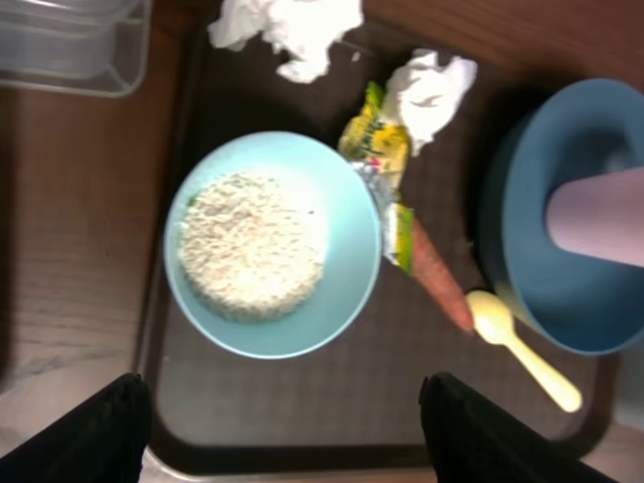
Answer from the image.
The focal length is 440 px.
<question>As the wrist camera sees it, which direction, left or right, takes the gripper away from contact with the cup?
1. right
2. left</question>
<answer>2.</answer>
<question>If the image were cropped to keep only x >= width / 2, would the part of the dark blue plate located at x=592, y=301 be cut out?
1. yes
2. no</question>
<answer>2.</answer>
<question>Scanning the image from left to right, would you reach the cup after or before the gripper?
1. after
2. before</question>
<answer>1.</answer>
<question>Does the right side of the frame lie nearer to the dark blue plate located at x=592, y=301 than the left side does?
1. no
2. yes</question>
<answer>2.</answer>
